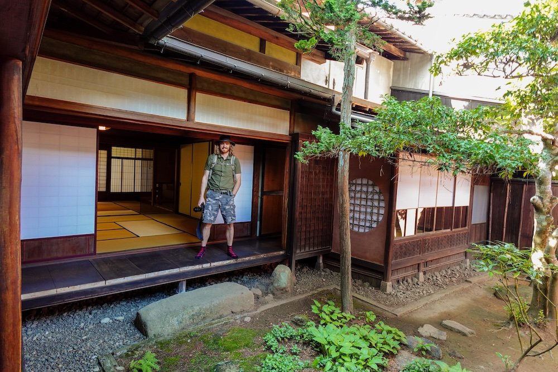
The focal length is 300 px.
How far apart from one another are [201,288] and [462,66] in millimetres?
5517

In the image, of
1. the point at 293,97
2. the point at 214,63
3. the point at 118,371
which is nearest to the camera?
the point at 118,371

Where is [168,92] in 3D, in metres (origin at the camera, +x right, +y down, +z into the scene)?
(-1.68, -1.43, 4.55)

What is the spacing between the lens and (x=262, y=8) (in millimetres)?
4797

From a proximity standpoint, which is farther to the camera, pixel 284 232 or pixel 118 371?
pixel 284 232

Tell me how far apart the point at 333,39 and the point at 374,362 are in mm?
3893

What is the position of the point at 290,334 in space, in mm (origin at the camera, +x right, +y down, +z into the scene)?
(143, 1863, 3738)

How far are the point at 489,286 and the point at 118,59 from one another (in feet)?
28.0

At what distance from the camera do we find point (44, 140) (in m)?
4.43

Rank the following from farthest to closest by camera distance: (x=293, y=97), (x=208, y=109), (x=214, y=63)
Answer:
(x=293, y=97) → (x=208, y=109) → (x=214, y=63)

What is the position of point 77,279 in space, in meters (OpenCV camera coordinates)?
(-2.62, 1.21, 3.89)

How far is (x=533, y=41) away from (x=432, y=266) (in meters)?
4.88

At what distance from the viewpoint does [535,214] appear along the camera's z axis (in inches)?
186

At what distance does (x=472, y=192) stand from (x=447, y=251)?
2054 millimetres

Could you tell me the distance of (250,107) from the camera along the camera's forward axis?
218 inches

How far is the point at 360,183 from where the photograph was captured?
646cm

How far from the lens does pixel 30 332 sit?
11.5 ft

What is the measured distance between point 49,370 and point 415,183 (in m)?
6.53

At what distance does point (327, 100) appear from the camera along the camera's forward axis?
230 inches

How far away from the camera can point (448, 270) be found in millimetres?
7523

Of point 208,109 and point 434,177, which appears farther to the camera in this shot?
point 434,177

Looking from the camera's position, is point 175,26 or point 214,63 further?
point 214,63

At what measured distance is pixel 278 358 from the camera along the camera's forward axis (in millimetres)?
3180
